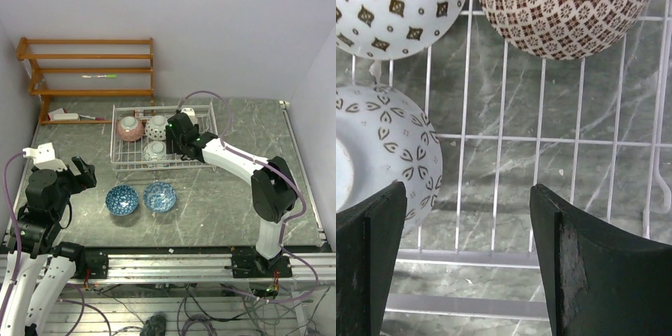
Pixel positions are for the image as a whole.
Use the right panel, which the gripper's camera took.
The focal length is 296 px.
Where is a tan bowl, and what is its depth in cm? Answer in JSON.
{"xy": [563, 13], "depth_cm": 15.7}
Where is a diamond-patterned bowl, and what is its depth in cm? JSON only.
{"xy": [383, 10], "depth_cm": 16.3}
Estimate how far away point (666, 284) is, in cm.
4.9
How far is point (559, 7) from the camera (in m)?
0.15
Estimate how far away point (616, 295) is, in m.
0.06
